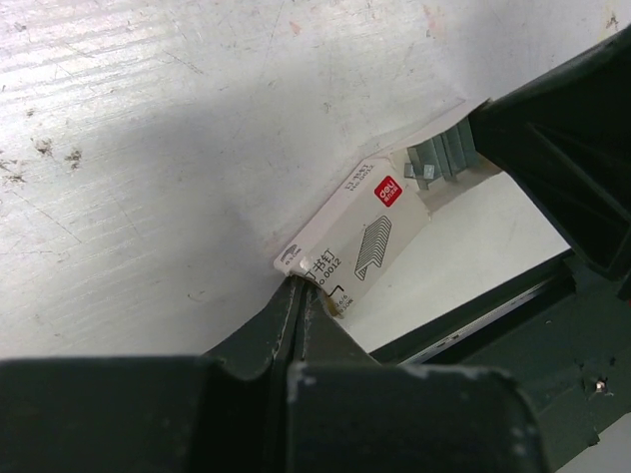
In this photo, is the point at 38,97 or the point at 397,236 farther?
the point at 397,236

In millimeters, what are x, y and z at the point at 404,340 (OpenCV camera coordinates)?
(42, 49, 185)

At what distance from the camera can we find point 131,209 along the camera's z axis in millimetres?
123

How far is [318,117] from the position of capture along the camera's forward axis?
5.46 inches

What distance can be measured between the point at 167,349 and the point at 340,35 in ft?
0.412

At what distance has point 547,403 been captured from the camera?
0.238 metres

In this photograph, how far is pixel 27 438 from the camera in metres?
0.029

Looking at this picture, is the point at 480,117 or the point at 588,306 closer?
the point at 480,117

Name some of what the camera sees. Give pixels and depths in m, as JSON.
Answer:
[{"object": "small white cardboard box", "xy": [347, 232], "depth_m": 0.135}]

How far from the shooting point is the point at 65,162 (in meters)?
0.113

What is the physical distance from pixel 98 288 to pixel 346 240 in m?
0.083

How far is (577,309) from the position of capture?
230mm

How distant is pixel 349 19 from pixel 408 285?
4.27 inches

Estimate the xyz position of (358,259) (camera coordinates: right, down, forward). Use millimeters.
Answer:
(15, 8, 138)

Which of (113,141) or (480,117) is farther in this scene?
(480,117)

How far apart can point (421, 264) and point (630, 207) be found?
83 mm

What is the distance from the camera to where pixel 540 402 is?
0.771 feet

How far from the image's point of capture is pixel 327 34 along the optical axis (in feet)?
0.433
